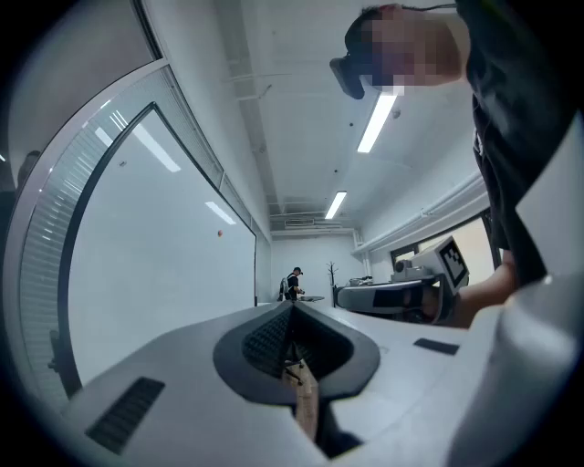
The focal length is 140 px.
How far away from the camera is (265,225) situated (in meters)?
3.632

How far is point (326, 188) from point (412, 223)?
2.161 m

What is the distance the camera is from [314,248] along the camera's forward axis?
4680 mm

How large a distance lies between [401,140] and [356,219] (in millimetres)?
2956

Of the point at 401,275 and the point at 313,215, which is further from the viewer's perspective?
the point at 313,215

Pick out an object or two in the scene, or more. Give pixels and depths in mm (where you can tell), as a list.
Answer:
- whiteboard [156,275]
- magnet [220,234]: 662 mm
- person [295,284]

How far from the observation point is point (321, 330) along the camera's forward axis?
72 mm

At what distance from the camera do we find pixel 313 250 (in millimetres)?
4660

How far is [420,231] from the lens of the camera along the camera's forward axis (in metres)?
2.409

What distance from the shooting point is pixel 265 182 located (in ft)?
10.497

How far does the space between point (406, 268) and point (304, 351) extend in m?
0.199

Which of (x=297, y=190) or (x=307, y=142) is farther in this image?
(x=297, y=190)

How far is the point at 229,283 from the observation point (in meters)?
0.726

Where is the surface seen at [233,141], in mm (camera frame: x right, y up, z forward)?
(-752, 1180, 1500)

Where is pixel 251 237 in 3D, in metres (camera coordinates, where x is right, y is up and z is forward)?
(-0.356, -0.039, 1.186)

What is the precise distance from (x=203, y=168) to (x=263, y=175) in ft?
6.887

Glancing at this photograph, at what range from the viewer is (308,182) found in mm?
3239
